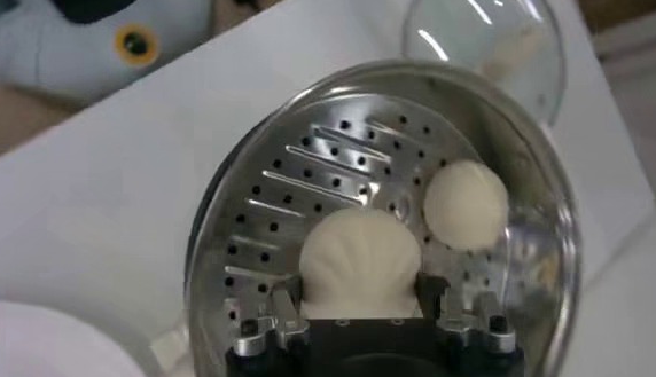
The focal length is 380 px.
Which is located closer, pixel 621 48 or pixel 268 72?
pixel 268 72

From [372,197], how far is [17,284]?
33.9 cm

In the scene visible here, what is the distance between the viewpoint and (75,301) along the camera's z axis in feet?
1.225

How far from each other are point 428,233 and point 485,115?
109 mm

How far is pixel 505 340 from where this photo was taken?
0.142m

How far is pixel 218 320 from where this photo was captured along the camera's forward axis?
270 millimetres

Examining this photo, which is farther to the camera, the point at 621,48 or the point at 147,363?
the point at 621,48

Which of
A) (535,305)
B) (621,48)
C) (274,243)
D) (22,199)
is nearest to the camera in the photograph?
(274,243)

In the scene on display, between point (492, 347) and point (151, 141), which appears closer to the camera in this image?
point (492, 347)

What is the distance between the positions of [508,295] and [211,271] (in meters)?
0.256

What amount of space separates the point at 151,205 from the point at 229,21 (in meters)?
0.898

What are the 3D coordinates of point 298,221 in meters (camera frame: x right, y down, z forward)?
(-0.022, 0.026, 0.291)

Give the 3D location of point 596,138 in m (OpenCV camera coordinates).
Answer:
(0.450, -0.084, 0.609)

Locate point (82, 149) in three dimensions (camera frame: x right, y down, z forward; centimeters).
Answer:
(-23.9, -3.8, 37.6)

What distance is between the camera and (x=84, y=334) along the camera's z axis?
358mm

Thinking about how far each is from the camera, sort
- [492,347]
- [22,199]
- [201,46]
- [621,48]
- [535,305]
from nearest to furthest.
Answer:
[492,347]
[535,305]
[22,199]
[201,46]
[621,48]

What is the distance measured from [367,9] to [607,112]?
0.457 meters

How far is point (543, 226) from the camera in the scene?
31.0 cm

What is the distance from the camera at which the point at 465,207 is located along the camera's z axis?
295mm

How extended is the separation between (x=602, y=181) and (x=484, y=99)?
1.628 feet

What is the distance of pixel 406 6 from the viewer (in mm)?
498

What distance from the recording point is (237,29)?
0.427 meters

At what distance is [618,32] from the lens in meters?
1.088
